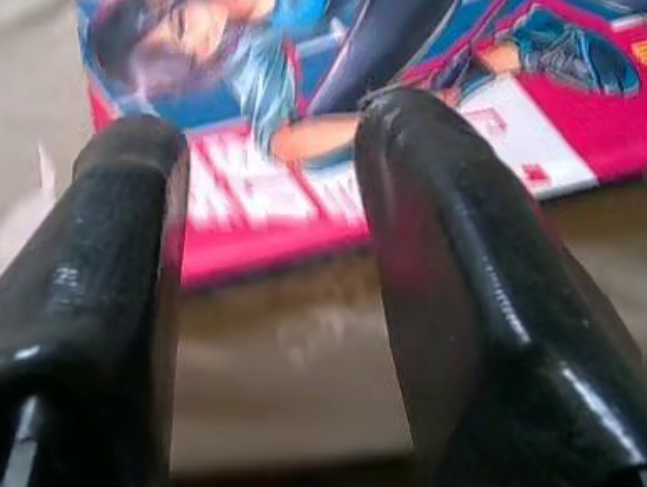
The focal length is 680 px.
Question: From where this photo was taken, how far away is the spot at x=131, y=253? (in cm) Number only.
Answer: 6.3

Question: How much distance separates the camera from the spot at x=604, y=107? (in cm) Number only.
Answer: 20.5

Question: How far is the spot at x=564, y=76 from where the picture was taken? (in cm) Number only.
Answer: 20.8

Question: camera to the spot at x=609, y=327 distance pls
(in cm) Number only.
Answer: 6.7

